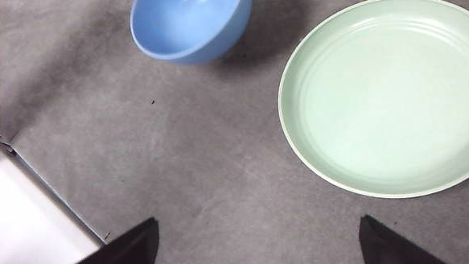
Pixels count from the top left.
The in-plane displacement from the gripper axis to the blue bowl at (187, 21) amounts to 88 mm left and 48 mm up.
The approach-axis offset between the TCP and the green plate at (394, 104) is 224 mm.
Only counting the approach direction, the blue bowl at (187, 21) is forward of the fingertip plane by 364 mm.
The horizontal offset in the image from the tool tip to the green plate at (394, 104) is 126 mm right.
